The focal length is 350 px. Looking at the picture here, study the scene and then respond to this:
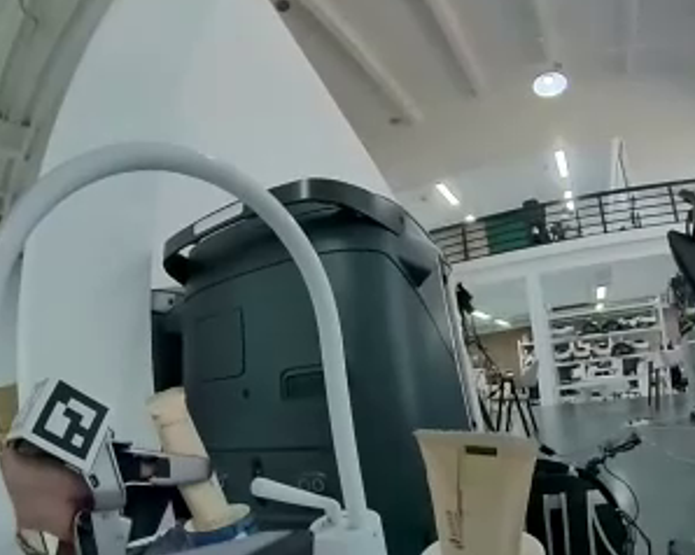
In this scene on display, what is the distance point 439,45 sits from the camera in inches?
195.01

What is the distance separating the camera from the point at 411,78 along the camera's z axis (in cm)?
557.2

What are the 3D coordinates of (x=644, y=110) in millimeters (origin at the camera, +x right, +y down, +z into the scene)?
(4036, -2856, 4011)

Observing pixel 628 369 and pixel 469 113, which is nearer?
pixel 628 369

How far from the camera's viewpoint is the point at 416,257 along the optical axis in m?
0.654

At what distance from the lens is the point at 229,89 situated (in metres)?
2.125

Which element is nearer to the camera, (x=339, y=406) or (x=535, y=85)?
(x=339, y=406)

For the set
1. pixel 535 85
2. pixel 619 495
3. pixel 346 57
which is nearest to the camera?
pixel 619 495

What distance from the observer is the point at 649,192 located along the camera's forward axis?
4069mm

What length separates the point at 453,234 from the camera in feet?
19.687

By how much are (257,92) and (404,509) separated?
8.164 ft

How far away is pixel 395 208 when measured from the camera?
2.180 ft

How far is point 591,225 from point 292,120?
448.0cm

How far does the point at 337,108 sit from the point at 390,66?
303.2 cm

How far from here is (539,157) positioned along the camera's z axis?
5.046 m

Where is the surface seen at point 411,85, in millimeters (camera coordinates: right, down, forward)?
(834, -3150, 5709)

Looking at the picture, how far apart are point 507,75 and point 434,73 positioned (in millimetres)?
1110
